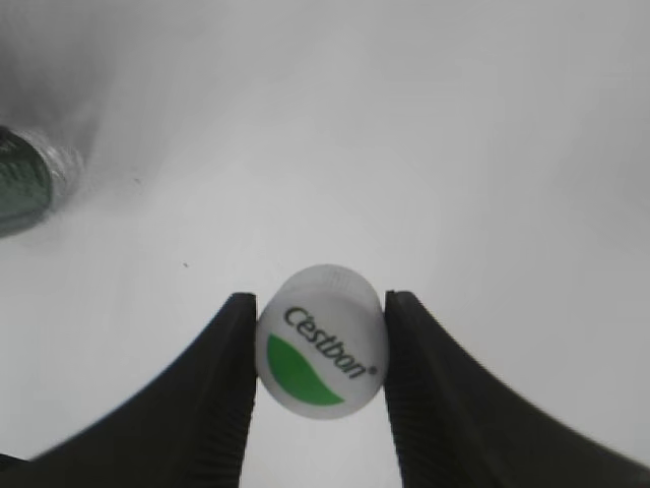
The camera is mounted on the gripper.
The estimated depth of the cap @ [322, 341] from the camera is 10.7 centimeters.
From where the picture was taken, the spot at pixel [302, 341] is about 10.8 centimeters away.
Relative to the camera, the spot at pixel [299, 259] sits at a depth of 29.3 centimeters.
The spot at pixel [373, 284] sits 29.3 centimeters from the camera.
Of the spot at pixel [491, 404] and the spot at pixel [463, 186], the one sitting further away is the spot at pixel [463, 186].
